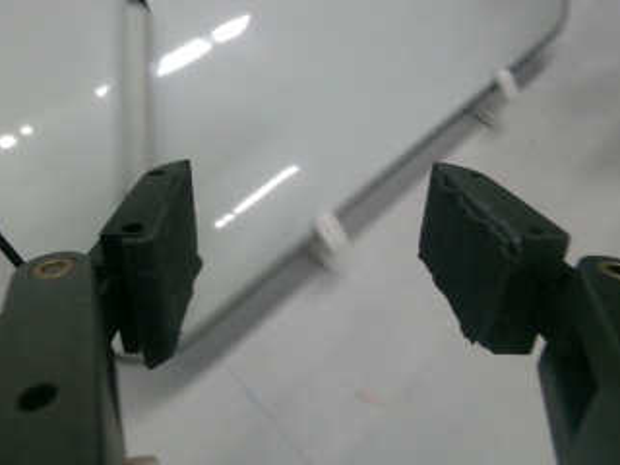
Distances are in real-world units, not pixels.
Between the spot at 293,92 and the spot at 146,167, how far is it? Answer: Approx. 7.9 centimeters.
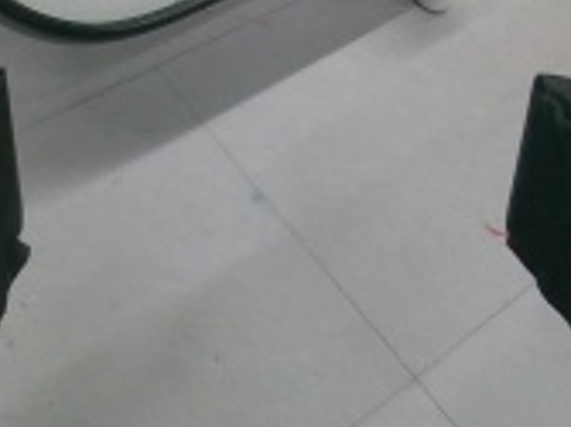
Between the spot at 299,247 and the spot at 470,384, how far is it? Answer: Approx. 4.3 centimeters.
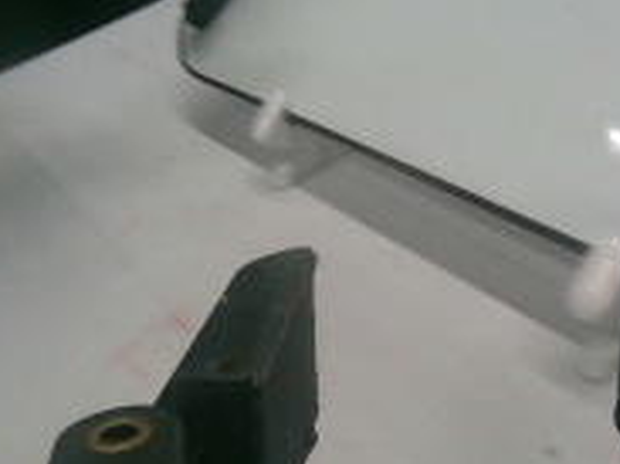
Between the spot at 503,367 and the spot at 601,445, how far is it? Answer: Approx. 3.8 centimeters.
